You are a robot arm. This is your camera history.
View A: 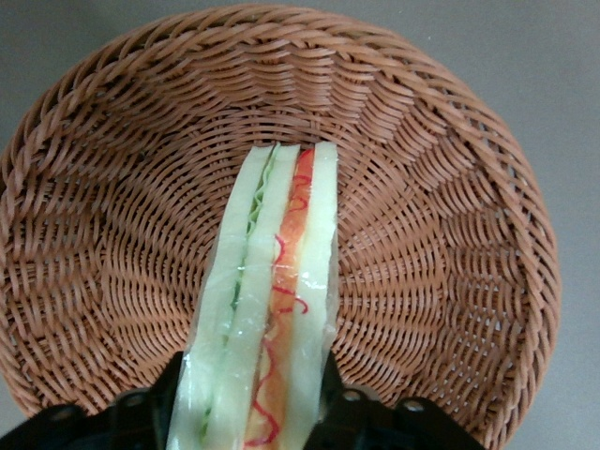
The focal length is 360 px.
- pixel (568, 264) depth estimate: 22.8 cm
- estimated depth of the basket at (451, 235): 20.6 cm
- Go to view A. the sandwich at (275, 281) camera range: 13.9 cm
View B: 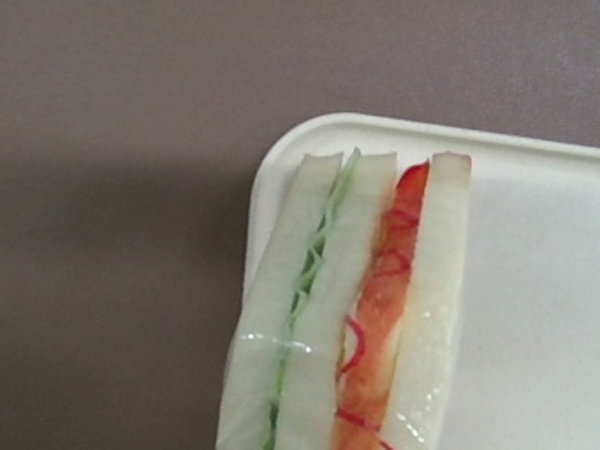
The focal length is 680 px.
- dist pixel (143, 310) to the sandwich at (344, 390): 15.1 cm
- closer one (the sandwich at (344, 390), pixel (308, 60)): the sandwich at (344, 390)
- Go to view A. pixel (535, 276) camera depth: 16.7 cm
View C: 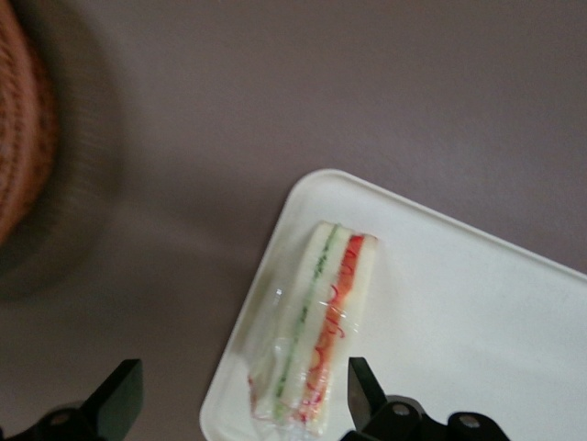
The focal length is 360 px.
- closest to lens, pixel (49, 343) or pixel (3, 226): pixel (3, 226)
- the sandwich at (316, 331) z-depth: 23.1 cm
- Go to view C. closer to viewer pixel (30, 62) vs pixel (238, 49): pixel (30, 62)
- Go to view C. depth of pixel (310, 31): 28.0 cm
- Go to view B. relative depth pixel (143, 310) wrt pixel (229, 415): 12.9 cm
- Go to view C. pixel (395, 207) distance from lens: 28.8 cm
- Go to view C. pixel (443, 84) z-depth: 27.6 cm
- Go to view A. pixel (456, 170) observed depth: 17.7 cm
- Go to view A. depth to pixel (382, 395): 23.6 cm
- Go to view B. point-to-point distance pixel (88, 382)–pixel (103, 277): 4.5 cm
